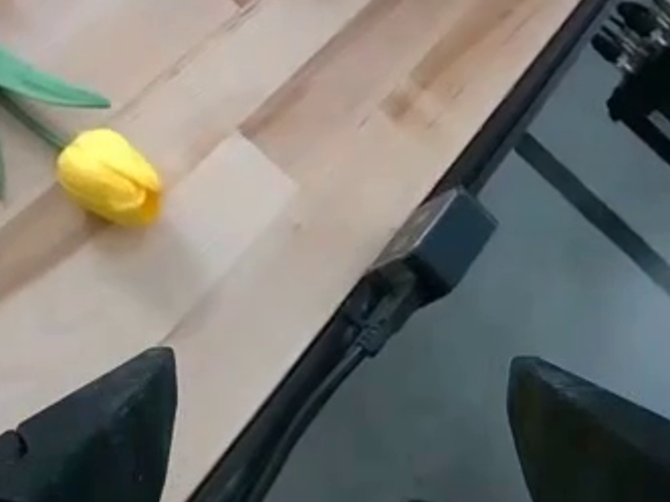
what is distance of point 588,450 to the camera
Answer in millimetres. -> about 85 mm
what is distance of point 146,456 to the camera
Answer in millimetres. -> about 86 mm
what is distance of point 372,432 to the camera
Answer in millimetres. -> about 1196 mm
